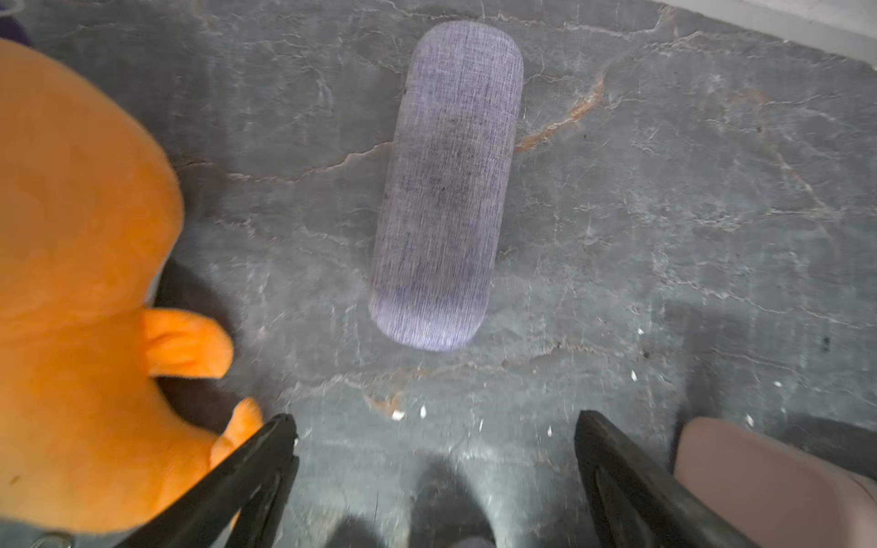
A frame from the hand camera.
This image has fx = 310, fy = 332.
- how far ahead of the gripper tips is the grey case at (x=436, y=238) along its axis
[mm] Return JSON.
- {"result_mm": 78}
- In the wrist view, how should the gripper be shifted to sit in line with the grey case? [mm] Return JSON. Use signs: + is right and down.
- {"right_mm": 0, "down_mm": -29}
